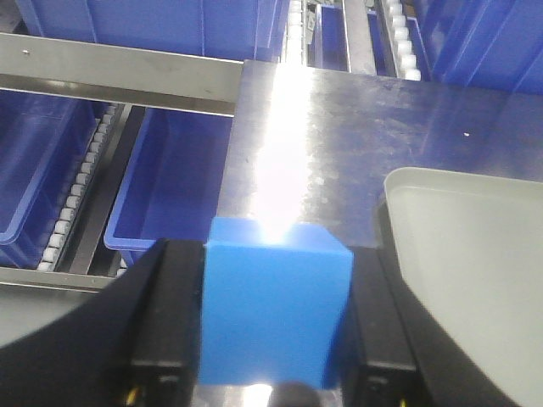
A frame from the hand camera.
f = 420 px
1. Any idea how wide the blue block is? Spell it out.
Three centimetres
